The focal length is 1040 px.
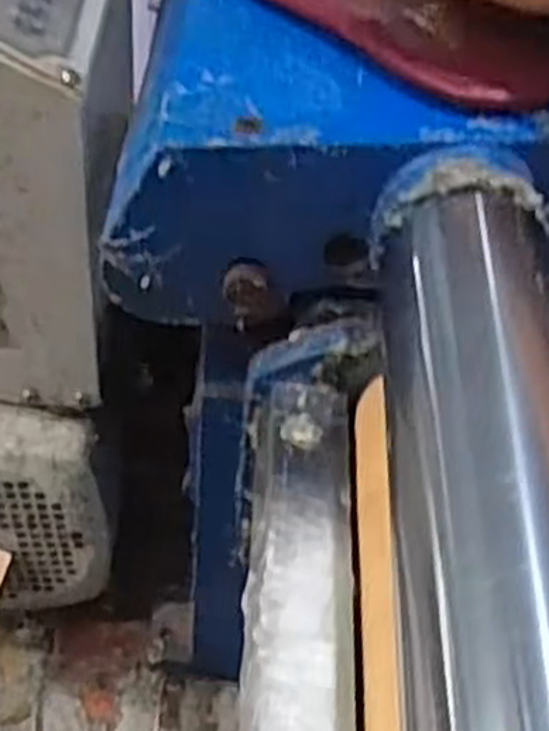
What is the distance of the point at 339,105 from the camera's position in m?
0.386

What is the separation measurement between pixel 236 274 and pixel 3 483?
193 mm

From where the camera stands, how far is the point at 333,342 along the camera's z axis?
0.402 meters

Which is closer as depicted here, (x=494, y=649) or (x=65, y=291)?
(x=494, y=649)

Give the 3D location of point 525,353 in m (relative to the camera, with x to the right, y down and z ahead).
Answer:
(0.069, -0.002, 0.304)

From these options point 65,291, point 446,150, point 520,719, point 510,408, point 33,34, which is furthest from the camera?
point 65,291

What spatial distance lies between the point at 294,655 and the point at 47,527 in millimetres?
258

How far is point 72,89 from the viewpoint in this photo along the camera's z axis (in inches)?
16.81

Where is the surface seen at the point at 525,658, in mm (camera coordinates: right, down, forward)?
(55, 64, 227)

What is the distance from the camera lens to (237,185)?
0.381m

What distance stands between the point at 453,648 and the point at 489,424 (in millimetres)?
72

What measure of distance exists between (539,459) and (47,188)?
25.8cm

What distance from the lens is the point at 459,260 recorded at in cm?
34.1

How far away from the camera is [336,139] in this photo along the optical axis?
1.219 ft

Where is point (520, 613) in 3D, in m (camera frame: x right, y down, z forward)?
(0.056, 0.056, 0.236)

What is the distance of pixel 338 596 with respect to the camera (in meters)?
0.329

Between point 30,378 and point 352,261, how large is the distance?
0.195 m

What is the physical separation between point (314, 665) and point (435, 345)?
0.333ft

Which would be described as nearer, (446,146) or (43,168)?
(446,146)

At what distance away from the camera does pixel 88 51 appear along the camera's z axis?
1.460 feet

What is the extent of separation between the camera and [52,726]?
21.44 inches

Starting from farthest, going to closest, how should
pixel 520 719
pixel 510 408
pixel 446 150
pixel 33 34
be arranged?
1. pixel 33 34
2. pixel 446 150
3. pixel 510 408
4. pixel 520 719

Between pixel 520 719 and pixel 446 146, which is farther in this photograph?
pixel 446 146
